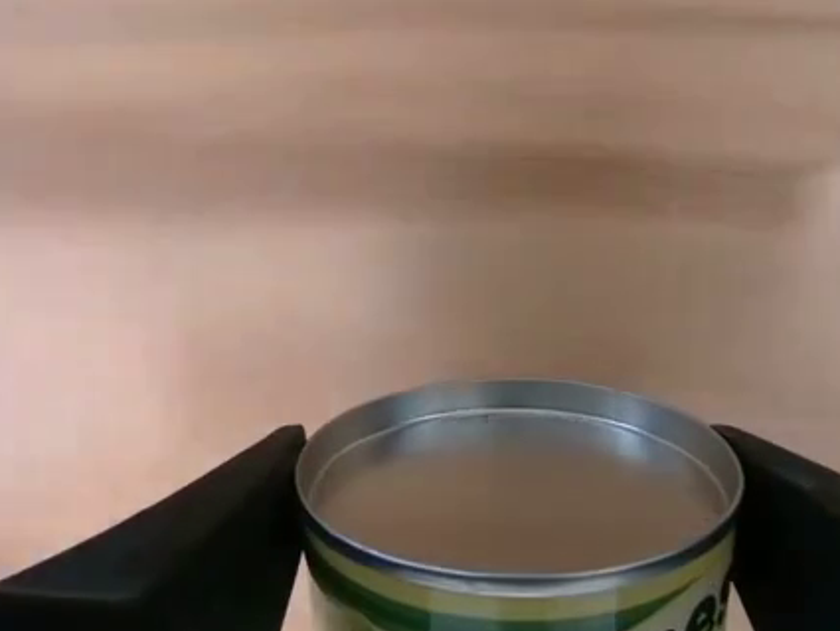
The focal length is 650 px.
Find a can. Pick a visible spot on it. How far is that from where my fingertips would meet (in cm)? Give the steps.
Where the fingertips would meet: pixel (515, 449), depth ≈ 10.9 cm
Can: pixel (493, 602), depth ≈ 7.7 cm
Ahead = object depth − fingertip depth = 7.7 − 10.9 = -3.2 cm
Right of the fingertips ≈ -0.6 cm
Down from the fingertips ≈ 1.3 cm
Distance = √(ahead² + right² + down²) = √((-3.2)² + (-0.6)² + 1.3²) = 3.5 cm
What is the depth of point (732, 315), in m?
0.151
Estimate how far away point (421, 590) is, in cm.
7.8
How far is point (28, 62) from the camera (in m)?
0.171
